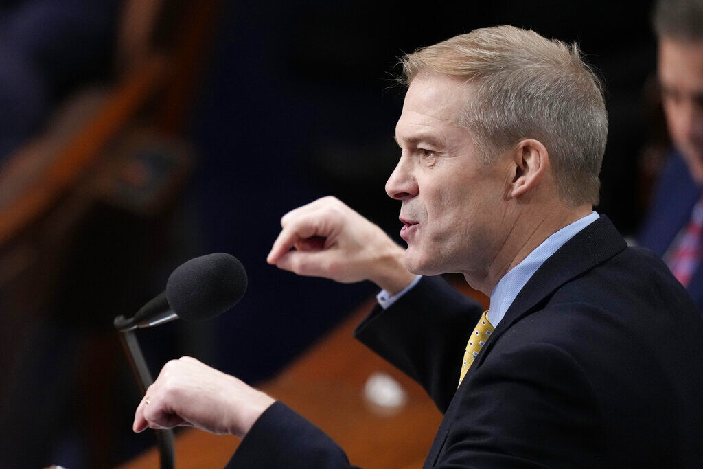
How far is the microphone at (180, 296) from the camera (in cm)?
492.9
